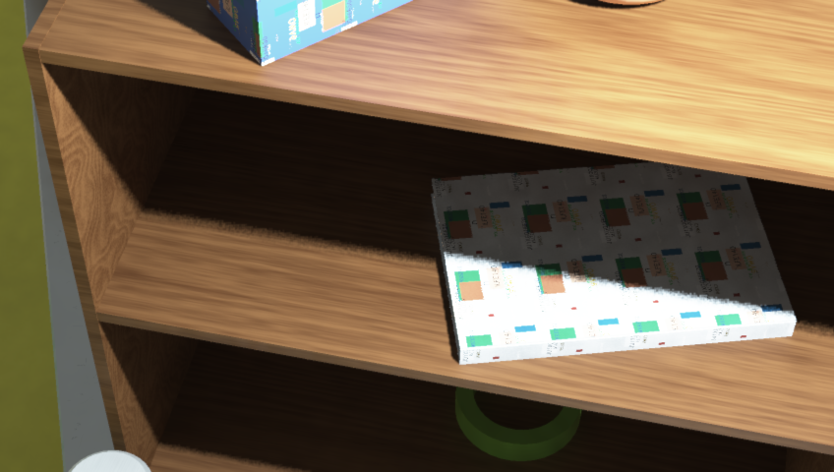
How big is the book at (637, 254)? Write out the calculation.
Real span ≈ 22.6 cm
Endpoints: (444, 271), (769, 243)
Apparent span = √((769 - 444)² + (271 - 243)²) = 326 px
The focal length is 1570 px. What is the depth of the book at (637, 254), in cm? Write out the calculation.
Depth = focal length × real span / apparent span = 1570 × 22.6 / 326 = 108.8 cm
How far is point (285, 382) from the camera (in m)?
1.310
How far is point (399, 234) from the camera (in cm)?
110.7
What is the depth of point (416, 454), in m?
1.264
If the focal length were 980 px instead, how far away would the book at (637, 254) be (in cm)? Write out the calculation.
Depth = focal length × real span / apparent span = 980 × 22.6 / 326 = 67.9 cm
